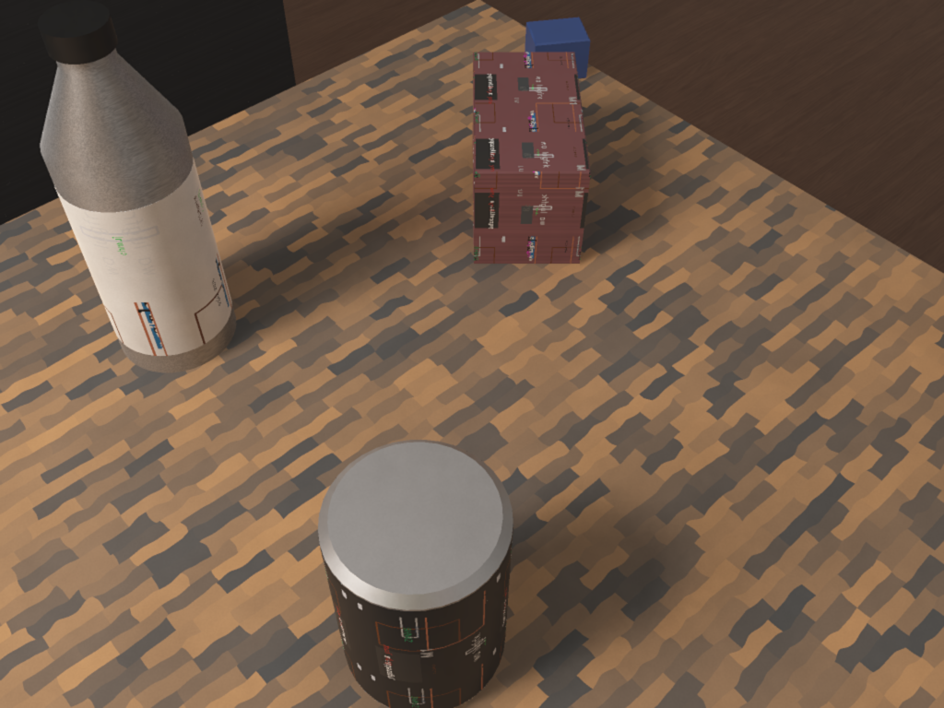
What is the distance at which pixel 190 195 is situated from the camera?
0.485 meters

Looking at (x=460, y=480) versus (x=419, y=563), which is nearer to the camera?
(x=419, y=563)

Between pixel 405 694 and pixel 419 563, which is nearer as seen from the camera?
pixel 419 563

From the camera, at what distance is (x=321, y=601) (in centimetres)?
46.3

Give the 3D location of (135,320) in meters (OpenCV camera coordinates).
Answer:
(-0.179, -0.018, 0.520)

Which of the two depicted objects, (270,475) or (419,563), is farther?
(270,475)

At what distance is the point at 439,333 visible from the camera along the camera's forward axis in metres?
0.573

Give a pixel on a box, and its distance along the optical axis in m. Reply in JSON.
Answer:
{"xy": [528, 159], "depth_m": 0.563}

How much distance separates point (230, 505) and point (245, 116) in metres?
0.329

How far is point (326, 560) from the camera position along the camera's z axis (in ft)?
1.178

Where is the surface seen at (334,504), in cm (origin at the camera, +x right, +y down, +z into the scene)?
(-5.2, 5.7, 37.0)

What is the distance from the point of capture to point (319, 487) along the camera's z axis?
50.4 cm

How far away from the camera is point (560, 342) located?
569 millimetres

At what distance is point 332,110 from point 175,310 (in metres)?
0.255

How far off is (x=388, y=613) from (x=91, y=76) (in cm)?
26.7

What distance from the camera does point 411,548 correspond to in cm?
35.8

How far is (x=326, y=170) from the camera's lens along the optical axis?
0.669m

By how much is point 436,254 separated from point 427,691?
0.959 feet
